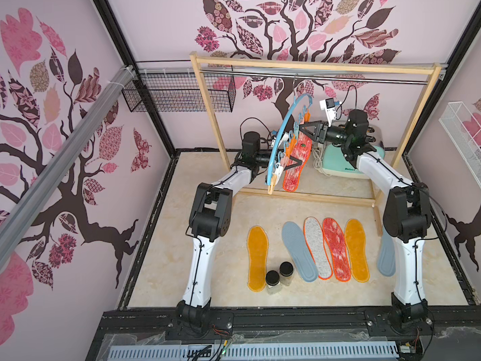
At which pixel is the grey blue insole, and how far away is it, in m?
(292, 233), 0.954 m
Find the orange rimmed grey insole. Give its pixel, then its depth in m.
(312, 229), 0.956 m
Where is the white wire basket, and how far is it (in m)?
(475, 152), 0.846 m
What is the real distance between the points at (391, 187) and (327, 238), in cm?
39.7
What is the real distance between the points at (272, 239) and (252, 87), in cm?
62.3
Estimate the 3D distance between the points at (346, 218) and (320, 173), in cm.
24.0
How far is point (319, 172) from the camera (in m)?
1.127
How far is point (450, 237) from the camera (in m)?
0.986
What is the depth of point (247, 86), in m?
1.028
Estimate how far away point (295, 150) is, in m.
0.887
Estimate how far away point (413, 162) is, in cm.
124.0
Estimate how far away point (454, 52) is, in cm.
89.8
